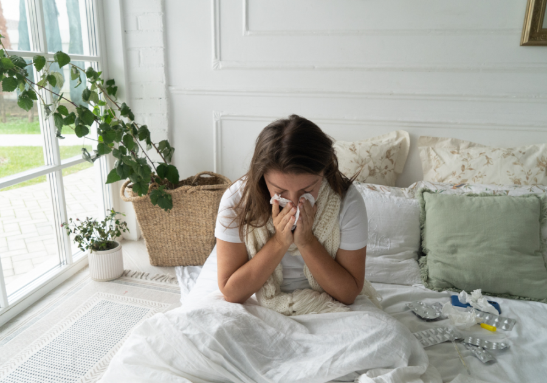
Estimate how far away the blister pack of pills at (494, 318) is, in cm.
128.4
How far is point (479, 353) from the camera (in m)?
1.116
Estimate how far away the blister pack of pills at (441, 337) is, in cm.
118.9
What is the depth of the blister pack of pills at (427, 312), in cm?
132.4
